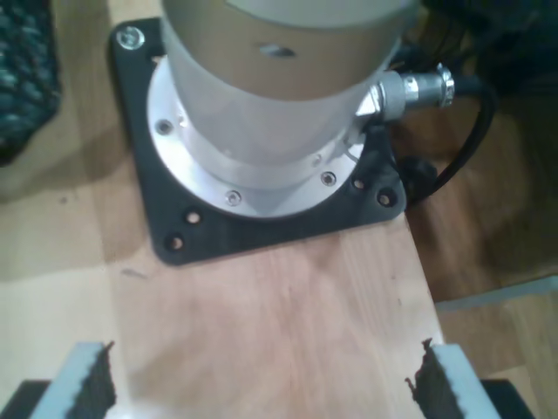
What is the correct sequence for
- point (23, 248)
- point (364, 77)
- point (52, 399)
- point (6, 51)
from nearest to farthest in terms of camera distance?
point (52, 399) → point (364, 77) → point (6, 51) → point (23, 248)

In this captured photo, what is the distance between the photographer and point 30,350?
271 mm

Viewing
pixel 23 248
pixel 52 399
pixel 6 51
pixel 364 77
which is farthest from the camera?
pixel 23 248

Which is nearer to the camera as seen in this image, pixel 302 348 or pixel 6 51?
pixel 6 51

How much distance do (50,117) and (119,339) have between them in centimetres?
11.9

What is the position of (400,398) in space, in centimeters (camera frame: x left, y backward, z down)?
(-6.6, -29.3, 10.1)

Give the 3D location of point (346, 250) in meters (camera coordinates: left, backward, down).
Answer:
(-0.039, -0.307, 0.022)

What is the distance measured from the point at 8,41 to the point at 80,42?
0.113m

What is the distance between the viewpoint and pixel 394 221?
1.036ft

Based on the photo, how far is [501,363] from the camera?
111.5 centimetres

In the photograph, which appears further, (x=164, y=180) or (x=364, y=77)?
(x=164, y=180)

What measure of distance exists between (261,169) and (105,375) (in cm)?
12.5

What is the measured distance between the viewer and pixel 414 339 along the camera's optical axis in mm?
301

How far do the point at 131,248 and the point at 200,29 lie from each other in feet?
0.537

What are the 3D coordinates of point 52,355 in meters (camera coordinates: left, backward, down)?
(0.115, -0.271, 0.072)

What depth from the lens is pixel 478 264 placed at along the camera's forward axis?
1136 millimetres

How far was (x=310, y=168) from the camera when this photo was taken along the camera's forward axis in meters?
0.233

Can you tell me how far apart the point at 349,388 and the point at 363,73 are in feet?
0.619

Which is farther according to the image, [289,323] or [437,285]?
[437,285]

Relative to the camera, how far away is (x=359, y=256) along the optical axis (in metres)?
0.308

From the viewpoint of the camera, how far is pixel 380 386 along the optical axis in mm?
292

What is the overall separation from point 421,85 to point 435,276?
2.928ft

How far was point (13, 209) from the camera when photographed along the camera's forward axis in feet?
0.939
